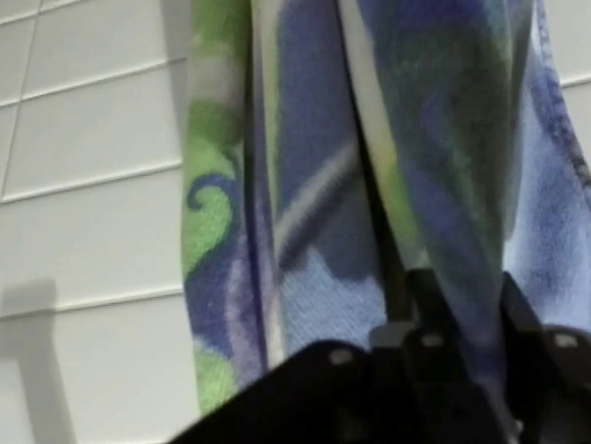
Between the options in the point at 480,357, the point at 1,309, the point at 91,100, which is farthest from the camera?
the point at 91,100

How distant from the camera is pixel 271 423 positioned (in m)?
0.10

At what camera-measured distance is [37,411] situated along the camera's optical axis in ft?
1.06

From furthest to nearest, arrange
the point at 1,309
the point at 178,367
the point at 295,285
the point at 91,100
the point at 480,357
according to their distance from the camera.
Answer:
the point at 91,100 → the point at 1,309 → the point at 178,367 → the point at 295,285 → the point at 480,357

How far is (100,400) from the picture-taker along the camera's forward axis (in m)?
0.31

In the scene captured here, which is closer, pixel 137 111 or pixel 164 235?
pixel 164 235

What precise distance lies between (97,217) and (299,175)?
21.0cm

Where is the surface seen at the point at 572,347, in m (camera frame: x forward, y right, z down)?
(0.121, 0.054, 0.025)

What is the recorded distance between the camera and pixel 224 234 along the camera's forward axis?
0.22m

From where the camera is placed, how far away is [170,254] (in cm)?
33.5

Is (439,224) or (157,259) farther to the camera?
(157,259)

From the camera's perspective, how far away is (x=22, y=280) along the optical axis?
1.187 ft

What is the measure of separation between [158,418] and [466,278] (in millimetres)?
197

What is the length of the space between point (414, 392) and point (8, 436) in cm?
28.3

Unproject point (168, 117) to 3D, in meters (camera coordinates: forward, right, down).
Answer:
(0.377, -0.072, -0.059)

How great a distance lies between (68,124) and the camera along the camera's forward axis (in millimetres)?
403

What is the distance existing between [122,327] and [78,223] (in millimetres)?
73

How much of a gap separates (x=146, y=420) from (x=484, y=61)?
0.23 m

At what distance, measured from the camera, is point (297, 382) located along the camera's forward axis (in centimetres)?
11.1

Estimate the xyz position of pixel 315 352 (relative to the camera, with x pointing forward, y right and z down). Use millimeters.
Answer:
(119, 4, 24)

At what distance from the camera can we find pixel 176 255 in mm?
334

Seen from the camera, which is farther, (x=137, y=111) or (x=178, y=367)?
(x=137, y=111)

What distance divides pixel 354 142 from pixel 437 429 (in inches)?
4.19
